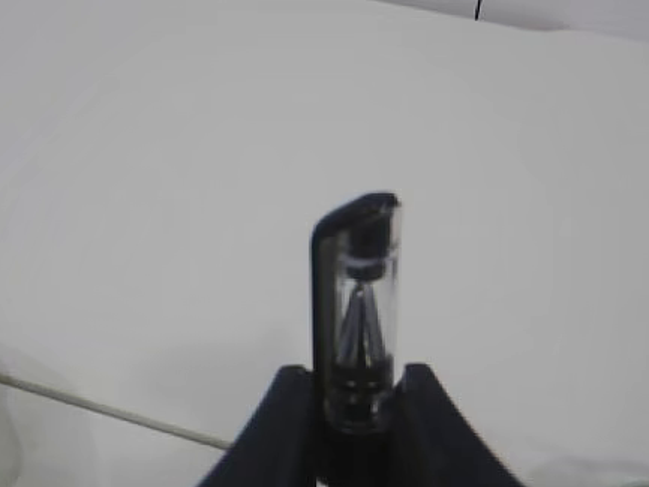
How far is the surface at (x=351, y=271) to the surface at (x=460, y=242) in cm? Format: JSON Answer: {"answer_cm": 47.5}
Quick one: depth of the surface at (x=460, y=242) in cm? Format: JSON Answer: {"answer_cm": 56.7}
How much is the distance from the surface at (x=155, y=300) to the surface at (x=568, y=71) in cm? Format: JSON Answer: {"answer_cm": 47.7}
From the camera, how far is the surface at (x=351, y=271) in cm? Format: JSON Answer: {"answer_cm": 10.3}
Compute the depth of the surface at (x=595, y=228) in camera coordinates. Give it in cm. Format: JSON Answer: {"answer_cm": 58.0}
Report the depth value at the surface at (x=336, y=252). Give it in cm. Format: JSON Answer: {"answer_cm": 10.2}
